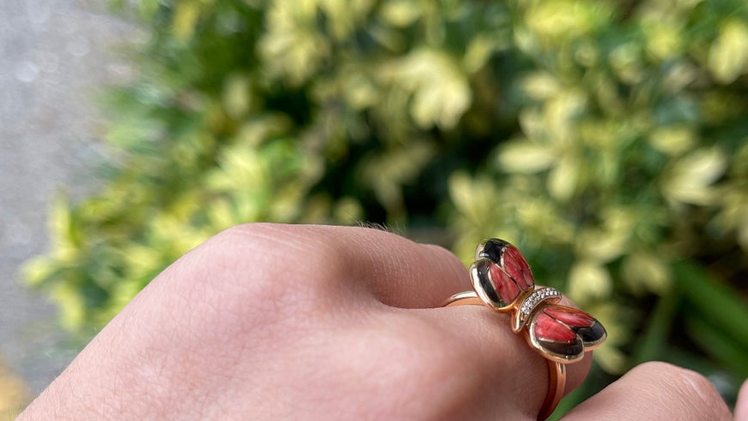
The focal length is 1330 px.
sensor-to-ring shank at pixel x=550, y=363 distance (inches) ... 6.0
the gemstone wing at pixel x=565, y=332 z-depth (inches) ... 5.9
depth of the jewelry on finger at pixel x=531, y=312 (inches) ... 5.9
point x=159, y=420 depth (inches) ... 5.6
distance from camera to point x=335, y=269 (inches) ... 5.7
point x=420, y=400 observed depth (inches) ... 5.4
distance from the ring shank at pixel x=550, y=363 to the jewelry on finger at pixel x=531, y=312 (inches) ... 0.3
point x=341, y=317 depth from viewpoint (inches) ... 5.6
